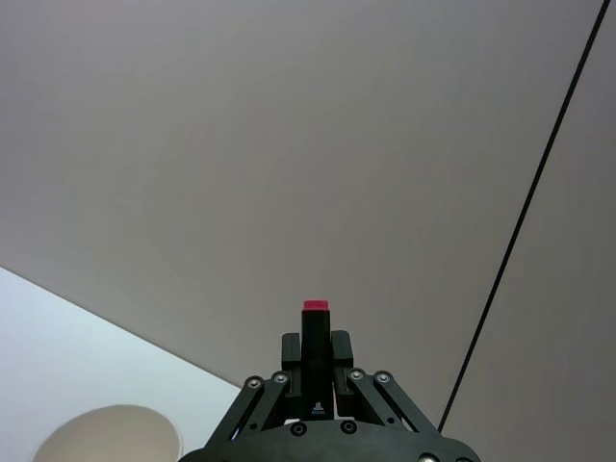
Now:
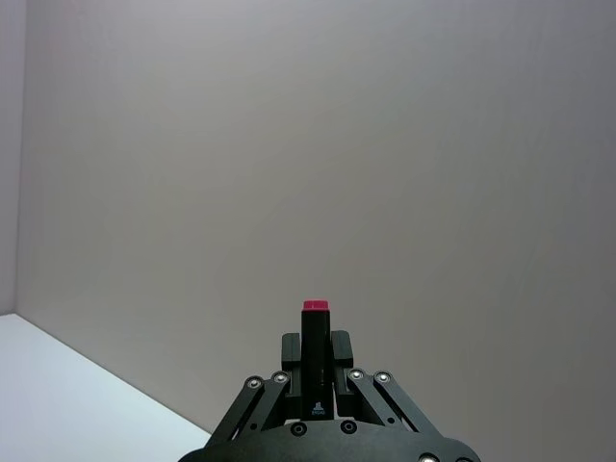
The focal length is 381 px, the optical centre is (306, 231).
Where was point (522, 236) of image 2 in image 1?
[423, 153]
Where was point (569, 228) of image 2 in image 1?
[461, 147]
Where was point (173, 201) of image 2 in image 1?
[90, 103]
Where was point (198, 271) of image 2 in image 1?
[121, 179]
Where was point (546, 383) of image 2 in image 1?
[428, 280]
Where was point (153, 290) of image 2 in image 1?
[74, 197]
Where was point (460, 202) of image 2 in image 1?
[373, 119]
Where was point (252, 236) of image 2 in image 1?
[176, 144]
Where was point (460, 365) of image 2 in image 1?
[362, 266]
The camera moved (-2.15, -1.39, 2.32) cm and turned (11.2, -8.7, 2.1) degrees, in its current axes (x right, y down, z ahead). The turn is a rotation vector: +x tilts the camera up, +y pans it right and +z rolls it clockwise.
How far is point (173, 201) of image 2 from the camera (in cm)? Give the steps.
Same point in image 1: (90, 103)
Lens distortion: small
With the camera's turn undone = (90, 103) rotated by (-11.2, 8.7, -2.1) degrees = (165, 194)
Disparity in x = 165 - 173 = -8 px, too small to triangulate
Depth ~ 51.8 cm
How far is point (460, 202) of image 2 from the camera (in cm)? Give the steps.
Same point in image 1: (373, 119)
Lens distortion: small
With the camera's turn undone = (373, 119) rotated by (-11.2, 8.7, -2.1) degrees = (428, 190)
Disparity in x = 428 - 460 = -32 px
Pixels from centre = 428 - 306 = 122 px
Depth = (focal length * move right - pixels from centre * move ahead) / disparity = (381 * (-2.15) - 122 * 2.32) / (-32) = (-819.15 - 283.04) / (-32) = -1102.19 / (-32) = 34.4 cm
